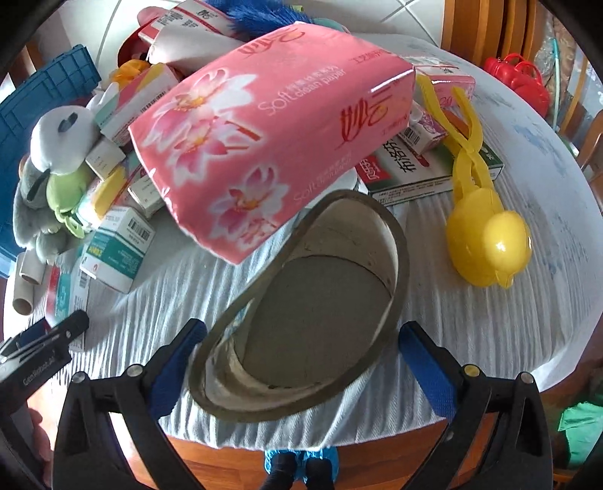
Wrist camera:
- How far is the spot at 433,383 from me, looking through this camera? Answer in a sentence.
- The depth of the spot at 433,383 is 0.070 m.
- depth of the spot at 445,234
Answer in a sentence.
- Measured from the camera, the spot at 445,234 is 0.129 m away.
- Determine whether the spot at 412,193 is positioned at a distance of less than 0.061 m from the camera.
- No.
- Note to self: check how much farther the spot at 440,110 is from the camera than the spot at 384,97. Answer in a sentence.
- From the viewpoint, the spot at 440,110 is farther than the spot at 384,97 by approximately 0.060 m.
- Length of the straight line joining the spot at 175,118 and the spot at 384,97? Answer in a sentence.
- Measured point to point, the spot at 175,118 and the spot at 384,97 are 0.086 m apart.
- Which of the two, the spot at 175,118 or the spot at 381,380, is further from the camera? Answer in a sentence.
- Of the two, the spot at 175,118 and the spot at 381,380, the farther is the spot at 381,380.
